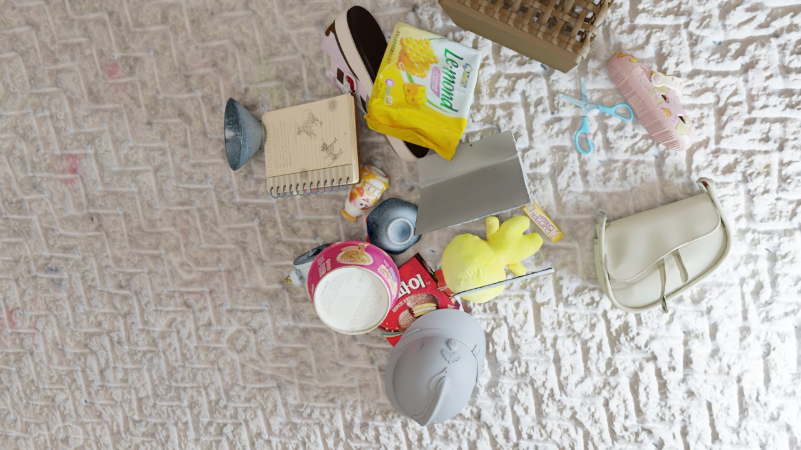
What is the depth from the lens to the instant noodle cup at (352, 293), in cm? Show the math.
Edge pixels: (352, 240), (352, 334)
Actual size across the line of sight ~ 17.4 cm
Apparent size = 334 - 240 = 94 px
Focal length ~ 570 px
Depth = focal length * actual size / apparent size = 570 * 17.4 / 94 = 105.5 cm
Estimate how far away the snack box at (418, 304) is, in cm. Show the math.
Edge pixels: (377, 327), (438, 281)
Actual size across the line of sight ~ 15.1 cm
Apparent size = sqrt((438 - 377)**2 + (327 - 281)**2) = 76 px
Depth = focal length * actual size / apparent size = 570 * 15.1 / 76 = 113.2 cm
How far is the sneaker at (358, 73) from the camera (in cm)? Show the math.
Edge pixels: (351, 6), (410, 161)
Actual size across the line of sight ~ 29.9 cm
Apparent size = sqrt((410 - 351)**2 + (161 - 6)**2) = 166 px
Depth = focal length * actual size / apparent size = 570 * 29.9 / 166 = 102.7 cm
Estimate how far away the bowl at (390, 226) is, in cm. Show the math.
Edge pixels: (394, 197), (394, 254)
Actual size across the line of sight ~ 10.7 cm
Apparent size = 254 - 197 = 57 px
Depth = focal length * actual size / apparent size = 570 * 10.7 / 57 = 107.0 cm
